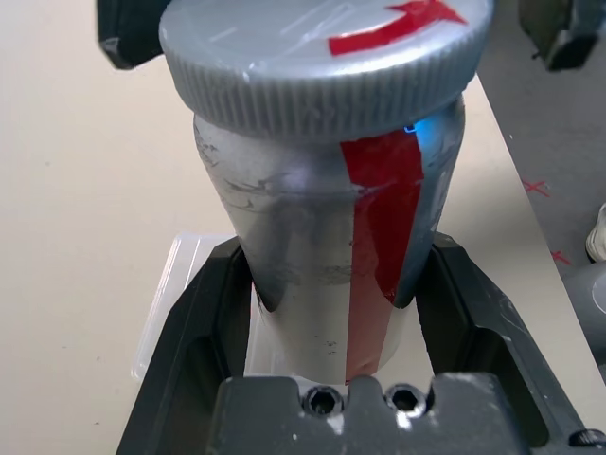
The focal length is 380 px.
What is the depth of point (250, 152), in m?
0.071
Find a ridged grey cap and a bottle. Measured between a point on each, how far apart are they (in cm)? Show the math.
Ridged grey cap: pixel (323, 70), depth ≈ 5.7 cm
Bottle: pixel (325, 103), depth ≈ 6.0 cm
Offset across the image ≈ 0.4 cm
Depth offset = 6.0 - 5.7 = 0.3 cm
Straight-line distance = √(offset across the image² + depth offset²) = √(0.4² + 0.3²) = 0.5 cm
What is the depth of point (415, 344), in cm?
24.2
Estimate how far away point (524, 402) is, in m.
0.073
